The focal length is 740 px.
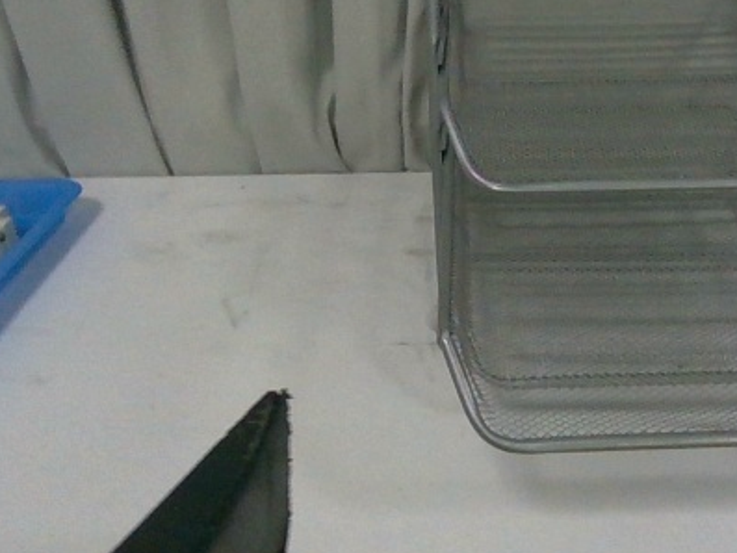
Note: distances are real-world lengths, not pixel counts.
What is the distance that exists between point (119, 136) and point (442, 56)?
415 millimetres

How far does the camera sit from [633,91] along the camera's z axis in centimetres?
64.6

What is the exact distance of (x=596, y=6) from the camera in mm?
607

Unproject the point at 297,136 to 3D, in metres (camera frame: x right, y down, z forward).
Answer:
(-0.066, -0.134, 0.703)

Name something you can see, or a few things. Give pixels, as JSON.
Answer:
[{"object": "rack", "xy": [669, 203]}]

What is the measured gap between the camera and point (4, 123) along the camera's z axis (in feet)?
2.38

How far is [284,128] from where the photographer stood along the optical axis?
697 millimetres

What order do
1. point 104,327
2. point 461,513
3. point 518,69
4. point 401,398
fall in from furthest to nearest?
1. point 518,69
2. point 104,327
3. point 401,398
4. point 461,513

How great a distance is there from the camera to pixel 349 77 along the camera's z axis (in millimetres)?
654

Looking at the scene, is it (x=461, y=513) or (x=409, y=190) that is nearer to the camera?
(x=461, y=513)

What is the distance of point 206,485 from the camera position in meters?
0.08

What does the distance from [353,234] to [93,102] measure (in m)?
0.28

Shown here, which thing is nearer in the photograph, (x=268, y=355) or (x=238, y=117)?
(x=268, y=355)

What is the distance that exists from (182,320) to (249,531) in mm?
493

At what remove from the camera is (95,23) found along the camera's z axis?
0.65 meters

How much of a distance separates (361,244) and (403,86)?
0.497ft

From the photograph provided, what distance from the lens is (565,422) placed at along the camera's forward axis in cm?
30.4

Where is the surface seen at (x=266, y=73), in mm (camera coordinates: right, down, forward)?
(-91, -182, 661)
